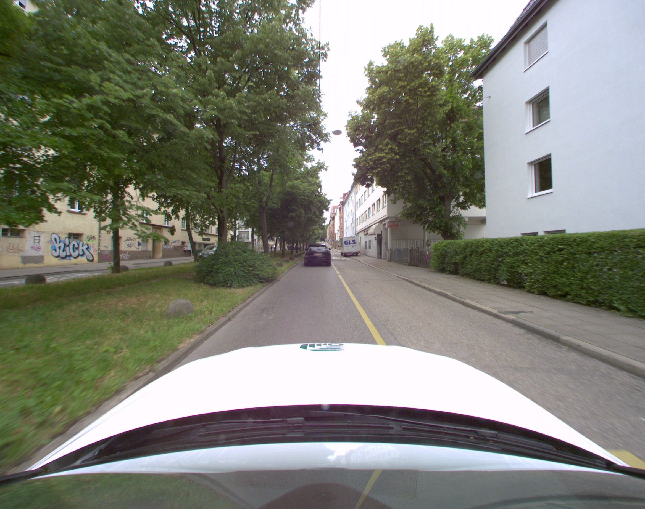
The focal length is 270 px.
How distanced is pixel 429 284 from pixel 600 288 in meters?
4.57

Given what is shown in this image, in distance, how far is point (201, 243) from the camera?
41584 mm

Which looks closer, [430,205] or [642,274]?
[642,274]

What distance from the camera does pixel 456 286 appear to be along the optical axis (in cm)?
947

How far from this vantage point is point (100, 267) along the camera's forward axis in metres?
20.8

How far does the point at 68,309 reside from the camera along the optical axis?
4.99 meters

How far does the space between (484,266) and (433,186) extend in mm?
9267

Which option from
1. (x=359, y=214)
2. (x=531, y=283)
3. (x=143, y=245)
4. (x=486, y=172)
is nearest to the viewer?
(x=531, y=283)

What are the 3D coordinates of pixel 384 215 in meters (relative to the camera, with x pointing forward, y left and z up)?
(26.40, -6.12, 3.84)

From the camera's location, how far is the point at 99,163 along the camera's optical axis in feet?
17.6

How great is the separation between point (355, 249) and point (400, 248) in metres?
11.2

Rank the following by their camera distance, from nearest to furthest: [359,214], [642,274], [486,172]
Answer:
[642,274] → [486,172] → [359,214]

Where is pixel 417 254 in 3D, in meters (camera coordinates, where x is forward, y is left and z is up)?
(18.44, -6.54, 0.05)

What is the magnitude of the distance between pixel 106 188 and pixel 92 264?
16.2m

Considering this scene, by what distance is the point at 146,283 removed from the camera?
27.2 feet

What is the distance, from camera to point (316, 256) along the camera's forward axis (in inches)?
730

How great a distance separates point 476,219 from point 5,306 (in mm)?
30786

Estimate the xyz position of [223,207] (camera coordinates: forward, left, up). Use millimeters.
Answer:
(9278, 3453, 1646)

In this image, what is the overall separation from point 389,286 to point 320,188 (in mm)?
20261

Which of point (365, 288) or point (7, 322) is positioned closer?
point (7, 322)

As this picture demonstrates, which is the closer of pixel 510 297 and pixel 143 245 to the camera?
pixel 510 297

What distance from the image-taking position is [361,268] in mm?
19004

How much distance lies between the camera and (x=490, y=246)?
32.7ft
